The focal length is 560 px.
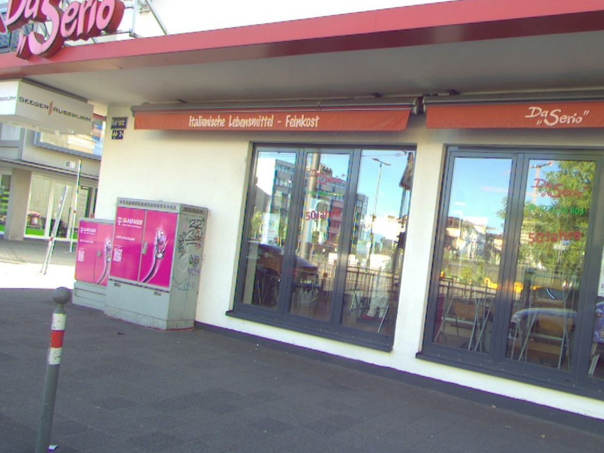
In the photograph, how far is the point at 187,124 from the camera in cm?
841

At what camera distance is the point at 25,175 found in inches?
1058

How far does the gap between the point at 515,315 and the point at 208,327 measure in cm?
439

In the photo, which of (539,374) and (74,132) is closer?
(539,374)

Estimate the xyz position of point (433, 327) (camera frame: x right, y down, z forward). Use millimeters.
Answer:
(1494, 1104, 6171)

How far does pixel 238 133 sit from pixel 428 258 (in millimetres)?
3419

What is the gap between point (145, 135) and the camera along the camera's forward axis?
378 inches

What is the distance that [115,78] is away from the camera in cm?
835

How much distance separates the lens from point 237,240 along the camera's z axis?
815 cm

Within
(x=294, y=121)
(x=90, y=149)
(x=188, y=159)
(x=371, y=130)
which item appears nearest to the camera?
(x=371, y=130)

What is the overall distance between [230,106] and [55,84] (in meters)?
3.25

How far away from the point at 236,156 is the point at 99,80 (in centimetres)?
222

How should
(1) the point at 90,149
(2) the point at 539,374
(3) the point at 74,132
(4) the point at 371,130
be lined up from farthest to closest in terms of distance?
(1) the point at 90,149, (3) the point at 74,132, (4) the point at 371,130, (2) the point at 539,374

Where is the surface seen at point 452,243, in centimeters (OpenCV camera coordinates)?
(180, 19, 651)

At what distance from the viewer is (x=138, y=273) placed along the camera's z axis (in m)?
8.55

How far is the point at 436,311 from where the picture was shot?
6.21m

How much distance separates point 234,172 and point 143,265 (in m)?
1.85

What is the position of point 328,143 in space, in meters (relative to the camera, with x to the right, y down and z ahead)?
(0.36, -1.02, 7.33)

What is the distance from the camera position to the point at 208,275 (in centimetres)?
844

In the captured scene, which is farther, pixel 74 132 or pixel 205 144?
pixel 74 132

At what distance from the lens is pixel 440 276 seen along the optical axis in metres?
6.21

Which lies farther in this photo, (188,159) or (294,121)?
(188,159)

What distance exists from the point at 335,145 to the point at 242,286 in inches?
93.6
